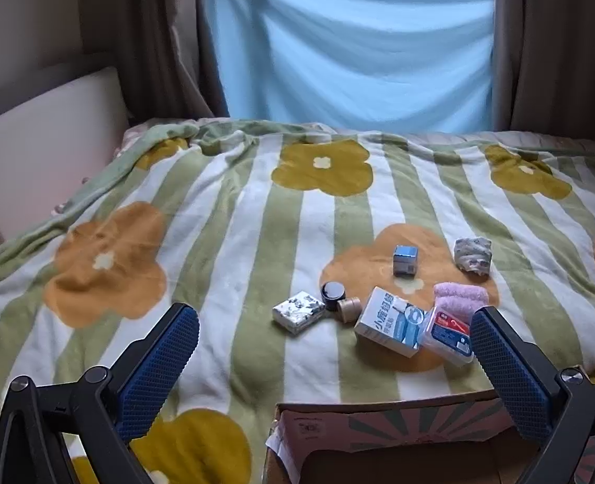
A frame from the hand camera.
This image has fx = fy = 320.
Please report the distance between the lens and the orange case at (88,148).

No orange case visible.

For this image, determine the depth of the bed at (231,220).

About 0.619 metres.

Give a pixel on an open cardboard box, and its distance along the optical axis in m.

(387,424), 0.265 metres

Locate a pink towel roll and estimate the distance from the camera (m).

(460,296), 0.403 metres

